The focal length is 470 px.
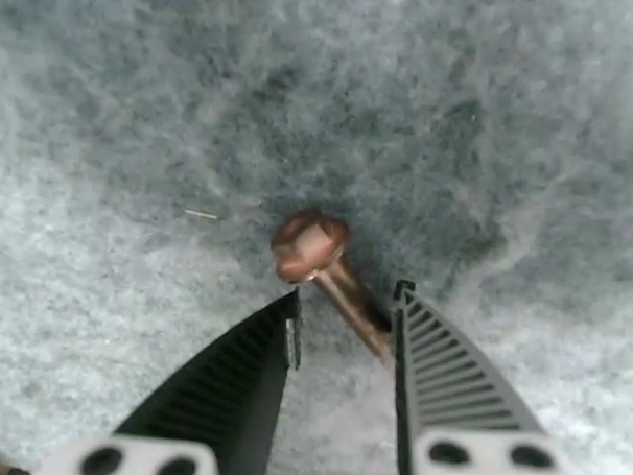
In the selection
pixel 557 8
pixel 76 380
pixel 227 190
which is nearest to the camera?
pixel 557 8

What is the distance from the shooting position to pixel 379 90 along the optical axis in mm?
105

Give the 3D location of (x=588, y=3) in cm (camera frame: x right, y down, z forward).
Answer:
(5.5, -4.7, 9.5)

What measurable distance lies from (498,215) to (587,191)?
20 mm

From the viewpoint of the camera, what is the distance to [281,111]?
0.355 feet

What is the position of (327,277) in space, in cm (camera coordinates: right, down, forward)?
(0.3, 1.0, 11.7)

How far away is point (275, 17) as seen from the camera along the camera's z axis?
0.328 feet

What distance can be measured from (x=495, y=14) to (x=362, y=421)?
11.9 cm

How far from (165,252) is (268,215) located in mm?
31

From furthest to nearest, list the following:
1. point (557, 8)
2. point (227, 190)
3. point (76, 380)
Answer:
point (76, 380) > point (227, 190) > point (557, 8)

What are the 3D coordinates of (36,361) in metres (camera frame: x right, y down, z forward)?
(-0.088, 0.039, 0.148)

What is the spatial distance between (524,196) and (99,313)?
0.395ft

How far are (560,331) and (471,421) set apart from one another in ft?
0.199

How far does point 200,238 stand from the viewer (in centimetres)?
12.4

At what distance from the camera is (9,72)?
109mm

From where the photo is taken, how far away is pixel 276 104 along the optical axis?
0.108 m

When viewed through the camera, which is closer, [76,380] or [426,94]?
[426,94]

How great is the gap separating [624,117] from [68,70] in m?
0.125

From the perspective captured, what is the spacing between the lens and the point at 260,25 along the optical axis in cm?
10.1

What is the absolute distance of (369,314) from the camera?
0.124 m

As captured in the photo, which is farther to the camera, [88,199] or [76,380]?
[76,380]

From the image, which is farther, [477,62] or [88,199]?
[88,199]

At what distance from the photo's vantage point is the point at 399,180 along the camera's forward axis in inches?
4.48
